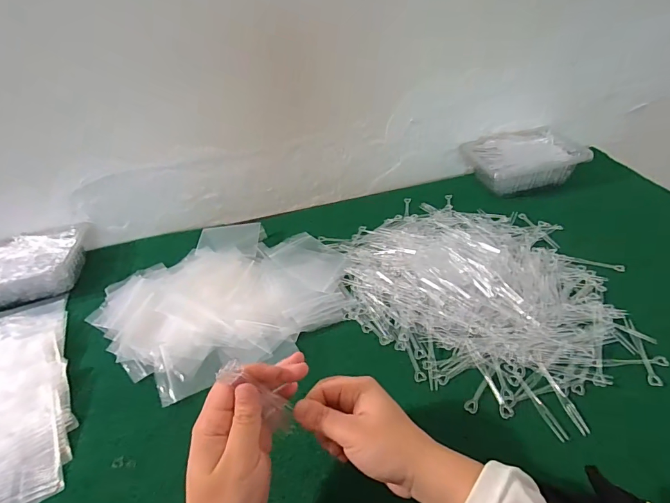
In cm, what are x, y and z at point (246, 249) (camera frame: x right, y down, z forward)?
(-12.6, -0.3, 59.3)

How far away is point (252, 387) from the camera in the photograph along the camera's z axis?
29.1 cm

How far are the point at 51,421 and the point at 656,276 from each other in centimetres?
84.9

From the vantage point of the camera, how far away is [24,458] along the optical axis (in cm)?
40.0

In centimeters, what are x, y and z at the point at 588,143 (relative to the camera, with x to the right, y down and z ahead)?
(47.5, -20.1, 71.5)

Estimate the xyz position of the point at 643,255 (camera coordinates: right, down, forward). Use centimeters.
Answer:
(52.8, 0.7, 64.8)

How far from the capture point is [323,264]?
1.866ft

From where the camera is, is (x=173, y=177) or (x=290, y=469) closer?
(x=290, y=469)

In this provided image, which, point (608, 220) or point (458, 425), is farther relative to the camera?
point (608, 220)

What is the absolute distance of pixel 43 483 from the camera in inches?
15.21

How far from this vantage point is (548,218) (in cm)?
79.1

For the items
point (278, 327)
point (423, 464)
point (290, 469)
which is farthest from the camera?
point (278, 327)

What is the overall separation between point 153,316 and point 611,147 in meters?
0.83

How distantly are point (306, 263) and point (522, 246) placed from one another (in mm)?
295

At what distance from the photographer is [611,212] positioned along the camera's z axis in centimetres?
70.1

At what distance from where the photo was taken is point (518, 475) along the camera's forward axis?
277 millimetres

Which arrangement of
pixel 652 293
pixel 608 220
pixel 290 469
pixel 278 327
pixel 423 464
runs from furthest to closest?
pixel 608 220 > pixel 652 293 > pixel 278 327 > pixel 290 469 > pixel 423 464

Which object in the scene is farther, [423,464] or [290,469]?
[290,469]

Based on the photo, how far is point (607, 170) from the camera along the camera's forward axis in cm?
70.1

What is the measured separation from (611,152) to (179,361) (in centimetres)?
81.1

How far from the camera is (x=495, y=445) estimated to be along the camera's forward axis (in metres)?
0.35

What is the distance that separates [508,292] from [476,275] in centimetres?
4.2

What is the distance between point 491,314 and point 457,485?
0.725 feet
